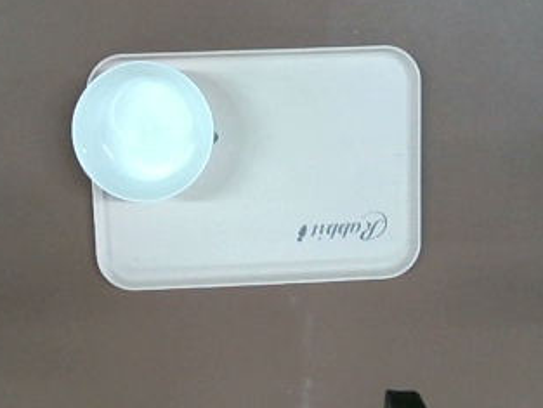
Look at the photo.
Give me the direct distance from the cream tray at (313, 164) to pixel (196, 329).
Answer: About 7.6 inches apart.
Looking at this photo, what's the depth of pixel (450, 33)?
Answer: It's roughly 24.5 inches from the lens.
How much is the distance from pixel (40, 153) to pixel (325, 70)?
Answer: ~10.7 inches
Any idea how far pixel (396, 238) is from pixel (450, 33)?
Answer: Approximately 7.8 inches.
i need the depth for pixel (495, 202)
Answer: 26.0 inches, roughly.
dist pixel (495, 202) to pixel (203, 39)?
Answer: Estimated: 12.5 inches.
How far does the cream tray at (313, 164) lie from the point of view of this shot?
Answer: Its depth is about 24.9 inches.
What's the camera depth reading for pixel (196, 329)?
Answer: It's roughly 25.8 inches from the lens.
